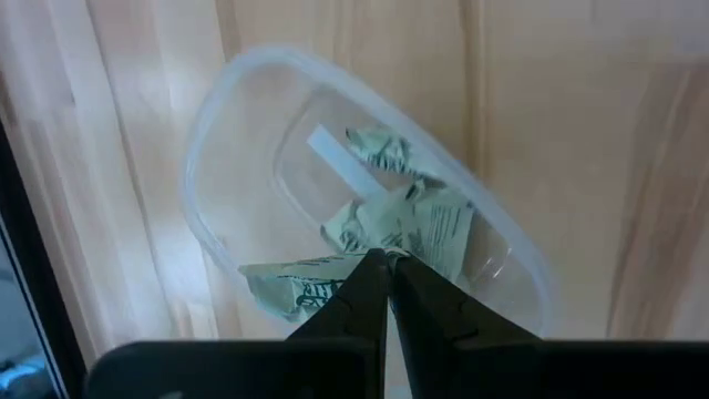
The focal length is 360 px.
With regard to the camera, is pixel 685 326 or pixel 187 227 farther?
pixel 187 227

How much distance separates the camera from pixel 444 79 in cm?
14.2

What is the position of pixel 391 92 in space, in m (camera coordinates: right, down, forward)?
(0.014, -0.047, 0.152)

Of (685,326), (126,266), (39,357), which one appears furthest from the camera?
(39,357)

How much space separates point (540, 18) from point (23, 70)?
31.6cm

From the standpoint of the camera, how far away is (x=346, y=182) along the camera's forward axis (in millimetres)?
172

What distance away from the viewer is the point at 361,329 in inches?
2.41

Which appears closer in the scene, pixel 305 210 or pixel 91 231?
pixel 305 210

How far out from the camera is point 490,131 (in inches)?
5.56

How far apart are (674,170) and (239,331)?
23.7cm

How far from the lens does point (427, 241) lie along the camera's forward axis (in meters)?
0.148

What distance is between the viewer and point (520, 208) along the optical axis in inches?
5.70

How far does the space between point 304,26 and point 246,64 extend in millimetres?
37

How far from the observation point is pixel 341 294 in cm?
7.6

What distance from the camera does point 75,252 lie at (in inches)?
11.14

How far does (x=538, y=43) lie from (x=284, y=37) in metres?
0.107

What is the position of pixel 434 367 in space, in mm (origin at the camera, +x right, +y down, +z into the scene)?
(14, 31, 66)
